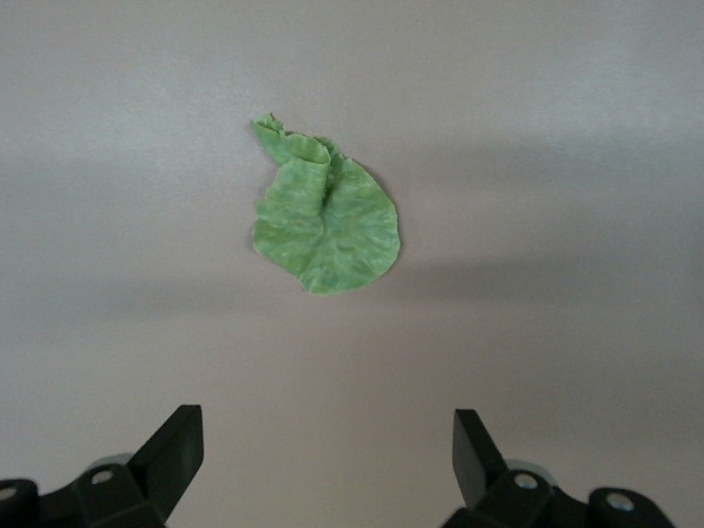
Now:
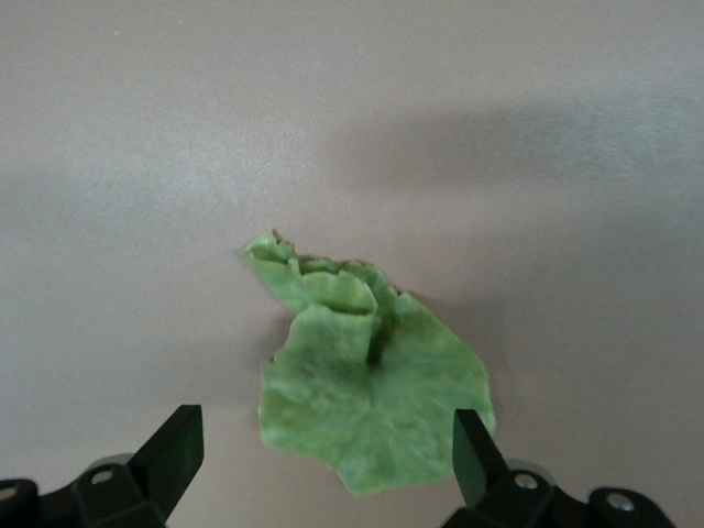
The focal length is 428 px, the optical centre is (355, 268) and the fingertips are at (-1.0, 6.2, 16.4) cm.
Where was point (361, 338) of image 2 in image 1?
[320, 179]
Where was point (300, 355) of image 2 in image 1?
[281, 193]
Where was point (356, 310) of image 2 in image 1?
[318, 162]
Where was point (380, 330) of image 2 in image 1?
[332, 183]
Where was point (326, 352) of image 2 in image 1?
[298, 190]
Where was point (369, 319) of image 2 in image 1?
[325, 166]
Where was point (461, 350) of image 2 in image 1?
[381, 195]
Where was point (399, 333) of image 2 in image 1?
[344, 181]
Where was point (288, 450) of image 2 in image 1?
[270, 257]
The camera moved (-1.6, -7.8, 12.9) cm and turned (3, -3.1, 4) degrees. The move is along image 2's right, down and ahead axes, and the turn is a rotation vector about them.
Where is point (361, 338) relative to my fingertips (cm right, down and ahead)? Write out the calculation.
In image 1: (320, 179)
Lens distortion: small
Corrected for the turn = (320, 179) rotated by (-3, 3.1, -4) degrees = (338, 204)
Shift in y = 204 - 338 = -134 px
Pixels from centre = 204 - 268 = -64 px
Depth = (focal length * move down - pixels from centre * move ahead) / shift = (428 * (-7.8) - (-64) * 12.9) / (-134) = (-3338.4 - (-825.6)) / (-134) = -2512.8 / (-134) = 18.8 cm
Right of the camera = (x - centre x) * depth / focal length = (361 - 355) * 18.8 / 428 = 0.3 cm
Down from the camera = (y - centre y) * depth / focal length = (338 - 268) * 18.8 / 428 = 3.1 cm
From the fingertips = (right, down, depth) - fingertips = (0.3, 3.1, 18.8) - (-1.0, 6.2, 16.4) = (1.3, -3.1, 2.4) cm
Between the fingers? no
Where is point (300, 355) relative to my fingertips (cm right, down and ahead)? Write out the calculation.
In image 1: (281, 193)
Lens distortion: small
Corrected for the turn = (281, 193) rotated by (-3, 3.1, -4) degrees = (301, 221)
Shift in y = 221 - 355 = -134 px
Pixels from centre = 221 - 268 = -47 px
Depth = (focal length * move down - pixels from centre * move ahead) / shift = (428 * (-7.8) - (-47) * 12.9) / (-134) = (-3338.4 - (-606.3)) / (-134) = -2732.1 / (-134) = 20.4 cm
Right of the camera = (x - centre x) * depth / focal length = (300 - 355) * 20.4 / 428 = -2.6 cm
Down from the camera = (y - centre y) * depth / focal length = (355 - 268) * 20.4 / 428 = 4.1 cm
From the fingertips = (right, down, depth) - fingertips = (-2.6, 4.1, 20.4) - (-1.0, 6.2, 16.4) = (-1.6, -2.1, 4.0) cm
Between the fingers? no
